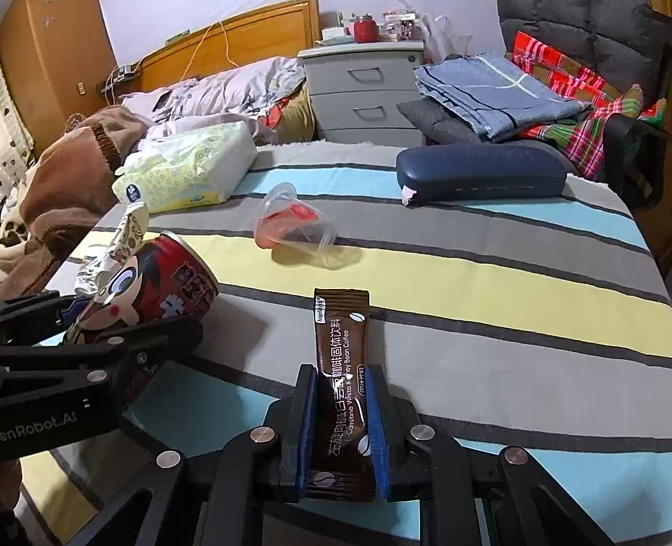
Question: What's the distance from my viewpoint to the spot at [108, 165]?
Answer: ~45.8 cm

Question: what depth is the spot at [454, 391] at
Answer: ~11.7 cm

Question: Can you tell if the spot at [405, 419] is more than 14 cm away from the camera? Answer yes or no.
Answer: No

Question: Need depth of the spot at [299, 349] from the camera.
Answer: ~14.4 cm

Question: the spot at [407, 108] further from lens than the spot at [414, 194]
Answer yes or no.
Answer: Yes

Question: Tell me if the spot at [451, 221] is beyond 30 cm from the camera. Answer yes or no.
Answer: No

